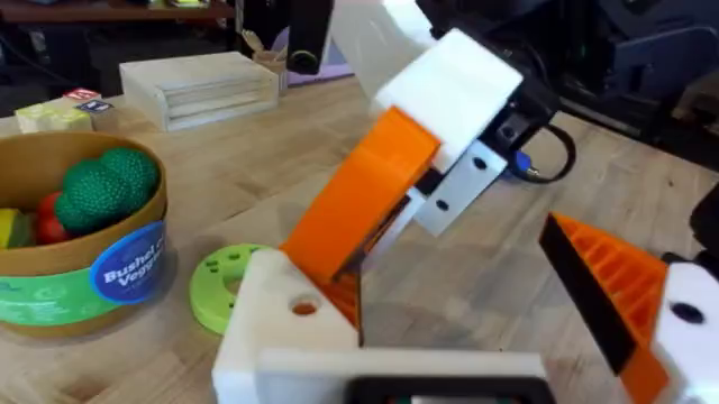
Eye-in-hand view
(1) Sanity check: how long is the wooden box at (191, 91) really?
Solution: about 0.211 metres
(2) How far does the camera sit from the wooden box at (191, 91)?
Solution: about 0.551 metres
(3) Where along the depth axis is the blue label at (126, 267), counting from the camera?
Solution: about 0.270 metres
